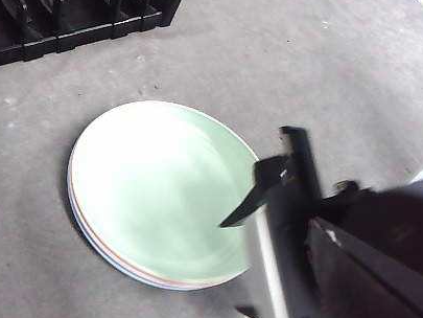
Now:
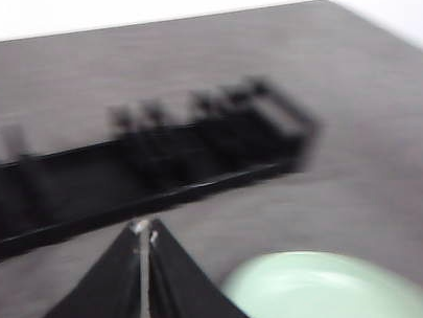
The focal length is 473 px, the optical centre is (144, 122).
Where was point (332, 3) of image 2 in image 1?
out of view
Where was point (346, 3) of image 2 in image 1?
out of view
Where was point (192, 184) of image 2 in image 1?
[58, 34]
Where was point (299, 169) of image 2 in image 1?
[168, 24]
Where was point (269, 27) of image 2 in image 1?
out of view
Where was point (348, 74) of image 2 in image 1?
out of view
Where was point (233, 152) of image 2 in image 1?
[105, 2]
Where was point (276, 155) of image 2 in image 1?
[146, 8]
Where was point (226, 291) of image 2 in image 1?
[81, 136]
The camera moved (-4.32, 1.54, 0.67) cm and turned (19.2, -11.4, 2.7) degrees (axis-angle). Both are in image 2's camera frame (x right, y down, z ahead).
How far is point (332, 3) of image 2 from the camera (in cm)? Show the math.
Same point in image 1: out of view, so can't triangulate
Estimated depth ≈ 111.7 cm
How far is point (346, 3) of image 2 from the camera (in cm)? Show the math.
Same point in image 1: out of view, so can't triangulate
Estimated depth ≈ 115.1 cm
